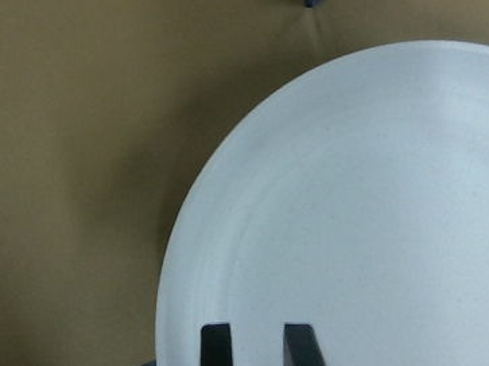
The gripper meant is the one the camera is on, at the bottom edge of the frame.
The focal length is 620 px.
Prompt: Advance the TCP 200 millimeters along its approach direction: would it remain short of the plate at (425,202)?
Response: Nope

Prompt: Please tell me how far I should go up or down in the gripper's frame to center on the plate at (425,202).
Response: 24 millimeters up

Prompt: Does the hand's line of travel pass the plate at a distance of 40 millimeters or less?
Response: Nope

